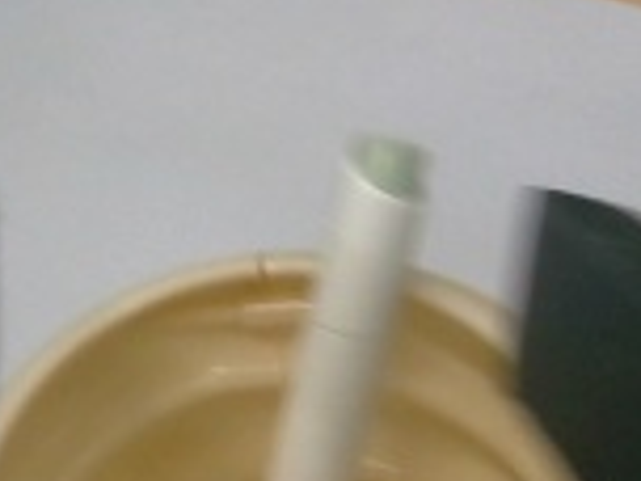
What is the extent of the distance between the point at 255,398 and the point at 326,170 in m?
0.165

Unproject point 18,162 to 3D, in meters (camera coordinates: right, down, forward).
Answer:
(-0.116, -0.030, 0.341)

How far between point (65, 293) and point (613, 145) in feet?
0.600

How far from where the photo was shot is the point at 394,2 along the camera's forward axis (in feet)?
1.293

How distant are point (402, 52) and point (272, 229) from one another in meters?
0.106

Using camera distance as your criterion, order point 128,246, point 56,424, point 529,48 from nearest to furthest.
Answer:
point 56,424, point 128,246, point 529,48

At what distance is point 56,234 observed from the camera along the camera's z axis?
309mm

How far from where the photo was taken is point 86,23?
1.351 feet

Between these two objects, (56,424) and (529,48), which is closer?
(56,424)

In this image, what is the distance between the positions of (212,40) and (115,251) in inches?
5.03

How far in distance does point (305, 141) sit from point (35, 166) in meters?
0.103

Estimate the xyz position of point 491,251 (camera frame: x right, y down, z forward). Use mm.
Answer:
(49, 3, 285)

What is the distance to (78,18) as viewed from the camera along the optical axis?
0.418 meters

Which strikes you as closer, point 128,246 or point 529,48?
point 128,246

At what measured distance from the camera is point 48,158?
340 millimetres

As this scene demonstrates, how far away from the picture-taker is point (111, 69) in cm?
38.1

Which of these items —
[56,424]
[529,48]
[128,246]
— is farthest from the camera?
[529,48]

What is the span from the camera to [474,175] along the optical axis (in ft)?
1.018

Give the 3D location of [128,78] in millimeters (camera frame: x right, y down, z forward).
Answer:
(-80, -68, 374)

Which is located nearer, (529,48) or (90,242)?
(90,242)

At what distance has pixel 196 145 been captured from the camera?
1.103 ft

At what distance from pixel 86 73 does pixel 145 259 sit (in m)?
0.123

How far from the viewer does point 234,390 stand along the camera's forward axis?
0.160m
